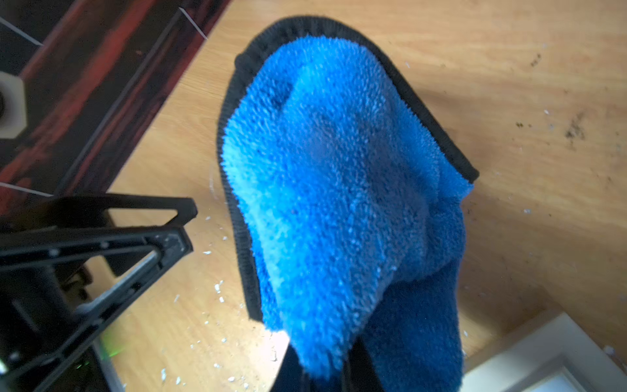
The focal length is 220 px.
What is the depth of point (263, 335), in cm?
22.7
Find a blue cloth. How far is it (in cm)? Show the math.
Pixel: (349, 188)
Endpoints: (336, 373), (354, 43)
Size in the image = sqrt((354 - 336)^2 + (373 - 43)^2) = 330 px
Actual size: about 10.6 cm
Distance from the camera = focal length * actual size / size in the image = 220 * 10.6 / 330 = 7.1 cm
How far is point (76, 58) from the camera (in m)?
0.389
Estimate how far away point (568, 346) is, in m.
0.138
